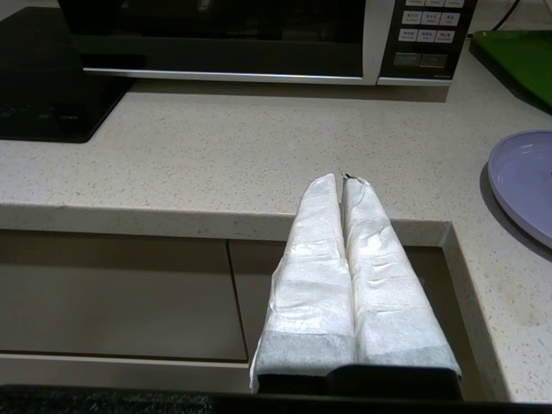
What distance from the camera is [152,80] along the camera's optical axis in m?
0.538

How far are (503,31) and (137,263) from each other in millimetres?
692

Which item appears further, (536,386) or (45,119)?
(45,119)

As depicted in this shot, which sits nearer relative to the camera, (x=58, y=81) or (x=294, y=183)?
(x=294, y=183)

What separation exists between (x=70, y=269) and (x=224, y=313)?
195mm

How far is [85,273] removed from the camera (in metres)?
0.462

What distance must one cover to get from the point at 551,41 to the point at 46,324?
0.942 metres

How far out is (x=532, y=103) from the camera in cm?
47.6

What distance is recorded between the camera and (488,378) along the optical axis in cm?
26.1

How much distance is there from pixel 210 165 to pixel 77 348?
0.440m

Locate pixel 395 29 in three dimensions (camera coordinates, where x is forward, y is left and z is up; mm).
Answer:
(420, -140, 207)

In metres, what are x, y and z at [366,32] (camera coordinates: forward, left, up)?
(0.426, -0.106, 0.205)

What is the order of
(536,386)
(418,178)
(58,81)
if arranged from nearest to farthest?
(536,386)
(418,178)
(58,81)

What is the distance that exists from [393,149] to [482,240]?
0.135 m

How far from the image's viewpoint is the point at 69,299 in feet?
1.689

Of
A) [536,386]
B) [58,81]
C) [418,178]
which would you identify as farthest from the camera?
[58,81]

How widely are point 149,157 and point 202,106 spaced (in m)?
0.110

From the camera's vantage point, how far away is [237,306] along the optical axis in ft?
1.618

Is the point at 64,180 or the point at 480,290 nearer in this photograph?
the point at 480,290

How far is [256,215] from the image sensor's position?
34.8cm

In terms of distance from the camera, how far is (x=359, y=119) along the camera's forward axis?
444 millimetres

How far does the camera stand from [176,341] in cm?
58.7

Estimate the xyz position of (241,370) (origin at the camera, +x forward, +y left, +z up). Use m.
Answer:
(0.635, 0.059, -0.279)
